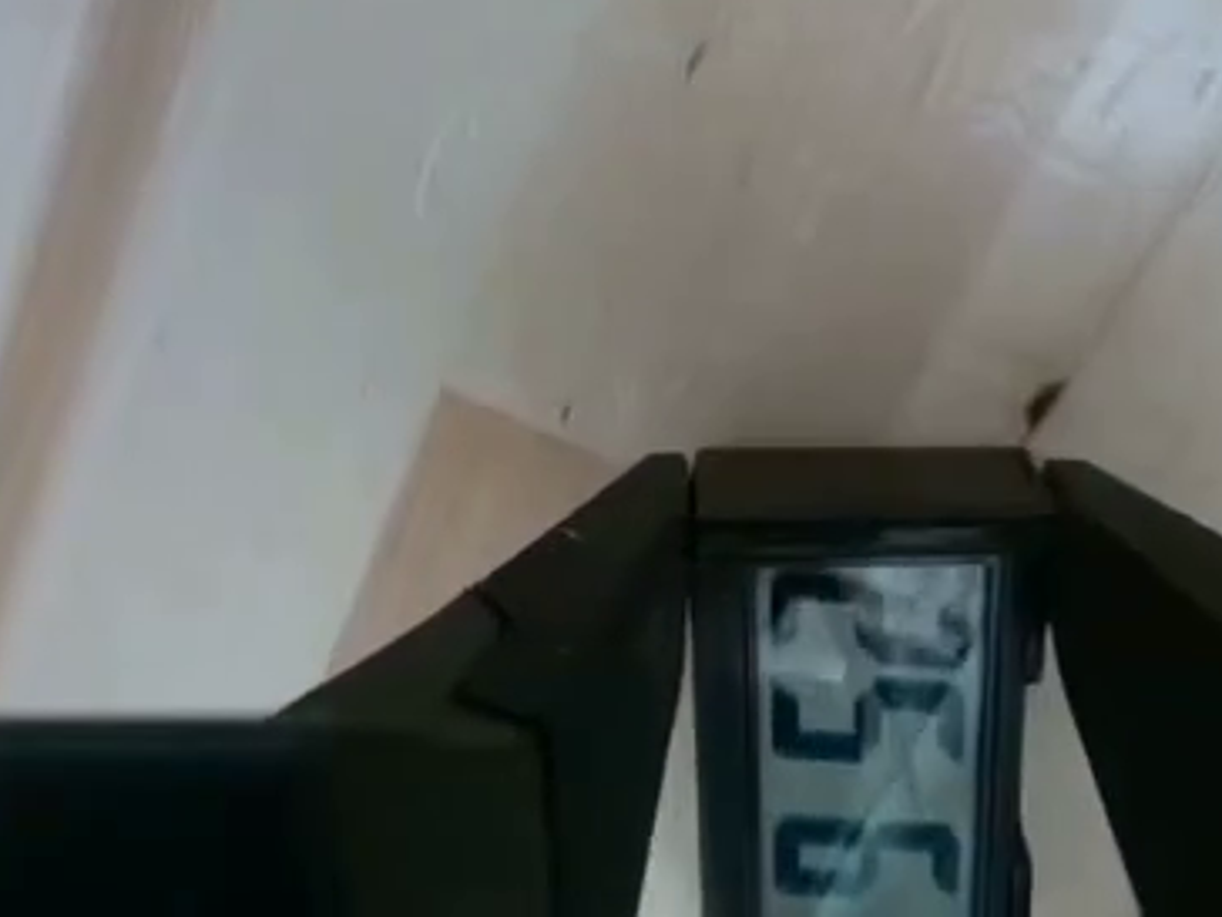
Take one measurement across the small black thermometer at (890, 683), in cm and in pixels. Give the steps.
Actual size: about 2.9 cm
Edge pixels: (696, 683), (1025, 683)
Apparent size = 1025 - 696 = 329 px
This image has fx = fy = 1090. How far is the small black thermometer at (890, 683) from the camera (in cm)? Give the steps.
Depth = focal length * actual size / apparent size = 1090 * 2.9 / 329 = 9.6 cm
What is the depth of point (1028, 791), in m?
0.124
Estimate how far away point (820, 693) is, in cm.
9.6
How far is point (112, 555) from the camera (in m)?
0.117
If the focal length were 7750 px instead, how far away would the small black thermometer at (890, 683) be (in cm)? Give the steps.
Depth = focal length * actual size / apparent size = 7750 * 2.9 / 329 = 68.3 cm
